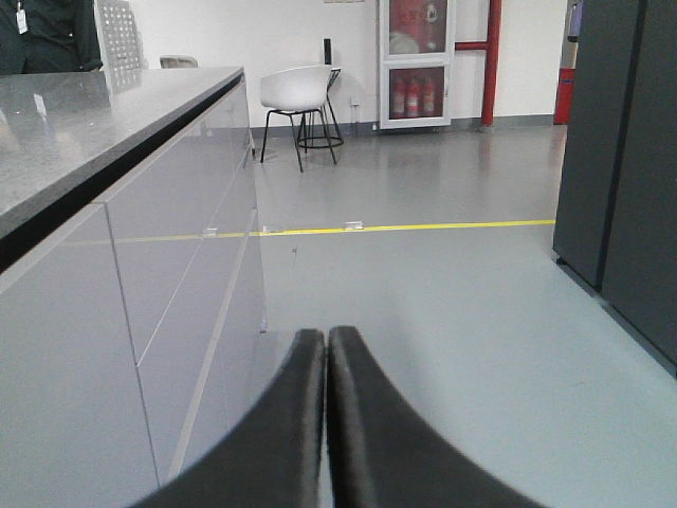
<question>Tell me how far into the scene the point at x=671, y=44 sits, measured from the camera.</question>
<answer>1507 millimetres or so.</answer>
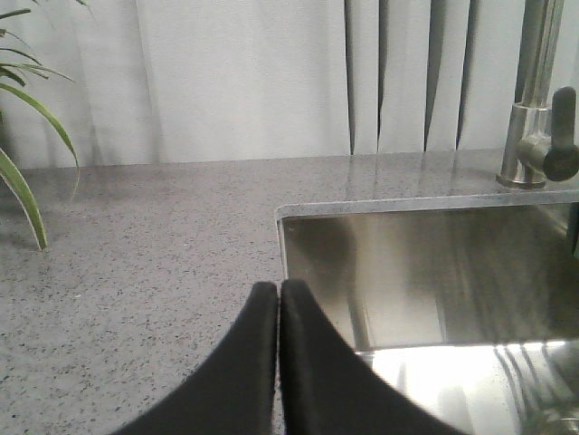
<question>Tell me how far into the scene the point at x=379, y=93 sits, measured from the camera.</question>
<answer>627 millimetres or so.</answer>
